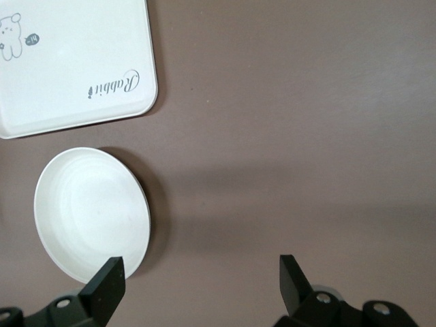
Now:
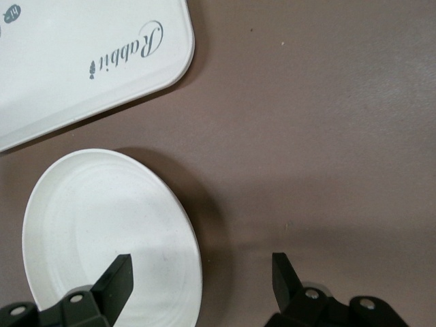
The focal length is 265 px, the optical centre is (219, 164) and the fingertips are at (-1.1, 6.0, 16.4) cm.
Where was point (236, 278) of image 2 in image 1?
[171, 233]
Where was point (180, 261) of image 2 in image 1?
[139, 222]
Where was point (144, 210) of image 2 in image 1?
[118, 188]
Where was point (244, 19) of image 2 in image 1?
[188, 81]
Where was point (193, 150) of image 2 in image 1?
[152, 154]
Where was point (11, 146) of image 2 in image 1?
[25, 135]
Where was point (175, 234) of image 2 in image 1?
[137, 205]
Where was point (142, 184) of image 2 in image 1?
[118, 172]
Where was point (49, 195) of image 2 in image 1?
[54, 173]
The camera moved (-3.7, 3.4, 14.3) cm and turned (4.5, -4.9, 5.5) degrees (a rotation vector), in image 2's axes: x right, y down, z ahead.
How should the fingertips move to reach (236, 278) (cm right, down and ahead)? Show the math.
In image 1: (171, 233)
Lens distortion: small
Corrected for the turn = (171, 233) rotated by (-4.5, 4.9, -5.5) degrees = (201, 258)
Shift in x = 201 - 236 = -35 px
Pixels from centre = 201 - 219 = -18 px
Depth = (focal length * move right - pixels from centre * move ahead) / shift = (265 * (-3.7) - (-18) * 14.3) / (-35) = (-980.5 - (-257.4)) / (-35) = -723.1 / (-35) = 20.7 cm
Right of the camera = (x - centre x) * depth / focal length = (236 - 219) * 20.7 / 265 = 1.3 cm
Down from the camera = (y - centre y) * depth / focal length = (278 - 164) * 20.7 / 265 = 8.9 cm
Offset = (right, down, depth) - fingertips = (1.3, 8.9, 20.7) - (-1.1, 6.0, 16.4) = (2.4, 2.9, 4.3) cm
If I closed now, would that point be between the fingertips? no
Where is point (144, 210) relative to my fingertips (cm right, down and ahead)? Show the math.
In image 1: (118, 188)
Lens distortion: small
Corrected for the turn = (118, 188) rotated by (-4.5, 4.9, -5.5) degrees = (146, 217)
Shift in y = 217 - 210 = 7 px, too small to triangulate
Estimated depth ≈ 23.3 cm
Right of the camera = (x - centre x) * depth / focal length = (144 - 219) * 23.3 / 265 = -6.6 cm
Down from the camera = (y - centre y) * depth / focal length = (210 - 164) * 23.3 / 265 = 4.0 cm
Offset = (right, down, depth) - fingertips = (-6.6, 4.0, 23.3) - (-1.1, 6.0, 16.4) = (-5.5, -2.0, 6.9) cm
If I closed now, would that point be between the fingertips? no
